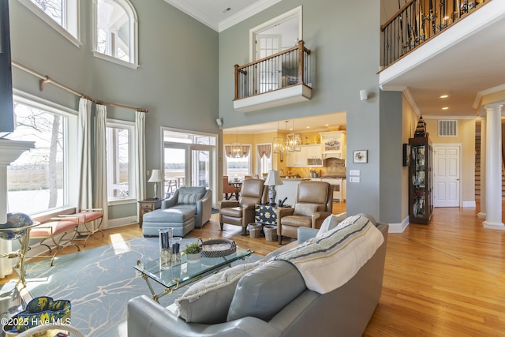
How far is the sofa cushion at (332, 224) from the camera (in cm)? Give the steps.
Endpoints: (316, 236), (345, 212)
Actual size ≈ 36.1 cm
Apparent size = sqrt((345 - 316)^2 + (236 - 212)^2) = 38 px
Focal length ≈ 230 px
Depth = focal length * actual size / apparent size = 230 * 36.1 / 38 = 218.5 cm
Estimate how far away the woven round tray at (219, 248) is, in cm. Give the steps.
Endpoints: (201, 249), (237, 246)
Actual size ≈ 38.0 cm
Apparent size = sqrt((237 - 201)^2 + (249 - 246)^2) = 36 px
Depth = focal length * actual size / apparent size = 230 * 38.0 / 36 = 242.8 cm
